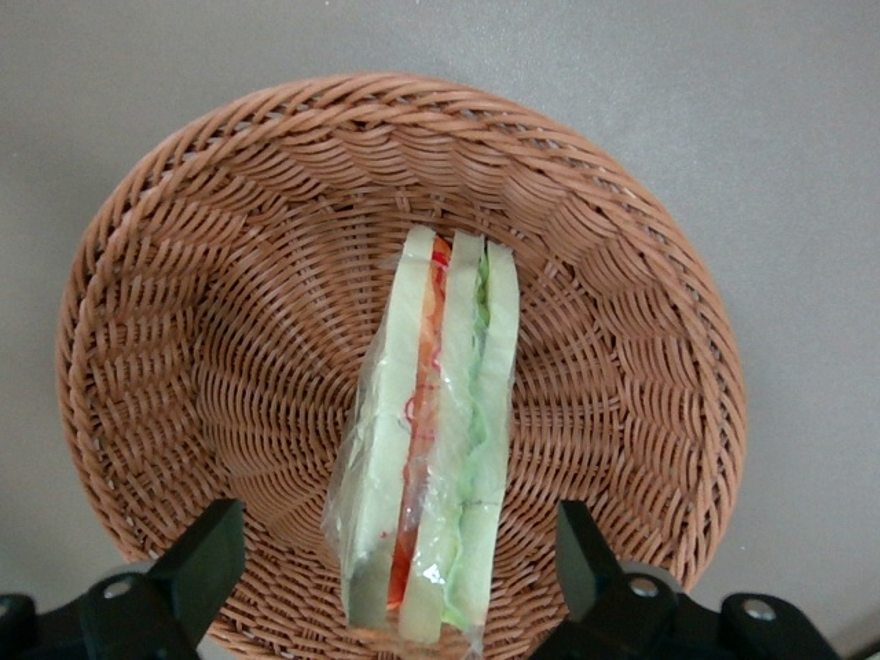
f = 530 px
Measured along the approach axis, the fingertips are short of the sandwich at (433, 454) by 13 mm.
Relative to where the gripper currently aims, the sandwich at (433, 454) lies 9 mm to the right and 12 mm up.
